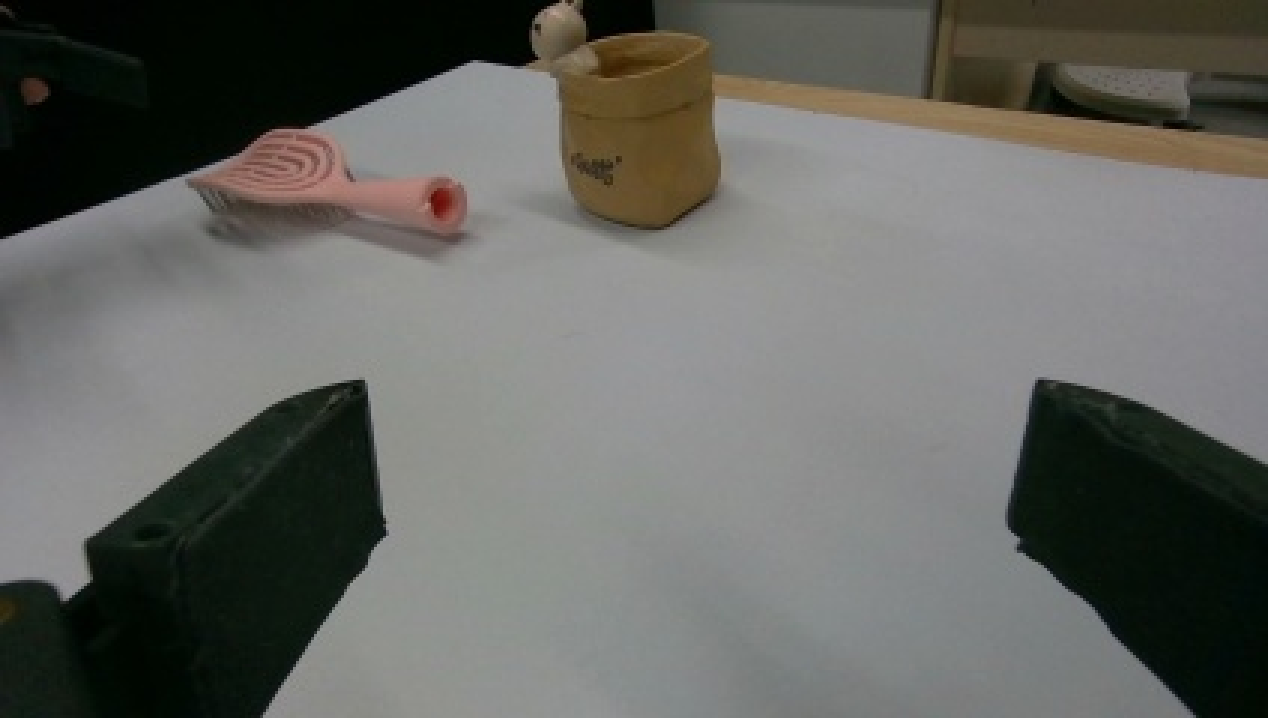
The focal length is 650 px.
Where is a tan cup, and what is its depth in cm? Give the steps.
Location: (635, 127)
Edge pixels: (564, 135), (713, 125)
Span in the image = √((713 − 564)² + (135 − 125)²) = 149 px
True span ≈ 7.4 cm
Depth = focal length × true span / span in the image = 650 × 7.4 / 149 = 32.3 cm
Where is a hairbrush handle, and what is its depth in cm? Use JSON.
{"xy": [420, 201], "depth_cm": 34.1}
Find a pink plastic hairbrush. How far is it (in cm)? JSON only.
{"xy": [288, 175], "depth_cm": 40.3}
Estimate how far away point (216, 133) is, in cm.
113.0
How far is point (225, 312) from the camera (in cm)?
33.9
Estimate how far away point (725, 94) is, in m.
0.53
